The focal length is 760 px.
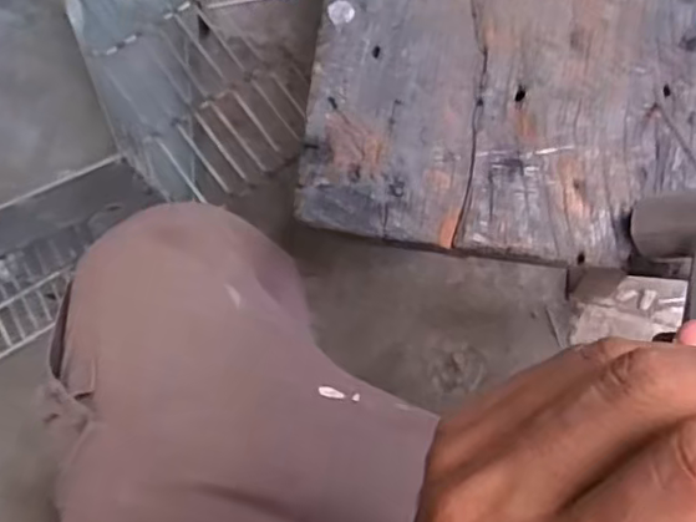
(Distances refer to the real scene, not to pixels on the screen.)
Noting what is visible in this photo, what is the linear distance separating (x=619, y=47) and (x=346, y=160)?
0.180m

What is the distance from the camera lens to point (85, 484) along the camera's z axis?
0.397m

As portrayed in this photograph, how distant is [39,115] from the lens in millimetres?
586

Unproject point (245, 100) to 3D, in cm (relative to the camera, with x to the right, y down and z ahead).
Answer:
(-9.2, -14.6, 69.7)

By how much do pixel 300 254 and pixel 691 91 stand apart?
453 millimetres

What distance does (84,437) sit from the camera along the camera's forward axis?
412mm

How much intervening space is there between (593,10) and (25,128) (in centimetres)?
41.5

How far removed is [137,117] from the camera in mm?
692

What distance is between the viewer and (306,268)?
81.0 cm

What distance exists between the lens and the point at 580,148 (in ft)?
1.447

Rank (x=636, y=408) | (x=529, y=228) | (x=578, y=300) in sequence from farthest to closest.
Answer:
(x=578, y=300), (x=529, y=228), (x=636, y=408)

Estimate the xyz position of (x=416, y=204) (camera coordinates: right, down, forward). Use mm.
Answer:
(40, -32, 436)

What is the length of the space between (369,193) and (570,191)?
11.7 cm

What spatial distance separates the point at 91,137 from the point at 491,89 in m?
0.315

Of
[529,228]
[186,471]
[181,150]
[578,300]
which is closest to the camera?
[186,471]

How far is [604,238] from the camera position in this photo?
431mm

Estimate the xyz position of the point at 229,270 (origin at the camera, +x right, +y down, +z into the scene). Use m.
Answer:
(-0.069, 0.006, 0.448)

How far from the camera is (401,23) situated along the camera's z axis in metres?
0.459

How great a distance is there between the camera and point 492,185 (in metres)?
0.437

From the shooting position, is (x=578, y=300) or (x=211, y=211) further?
(x=578, y=300)

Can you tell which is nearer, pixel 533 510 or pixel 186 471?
pixel 533 510

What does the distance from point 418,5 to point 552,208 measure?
14.8cm

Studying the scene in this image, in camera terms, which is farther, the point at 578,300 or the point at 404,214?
the point at 578,300
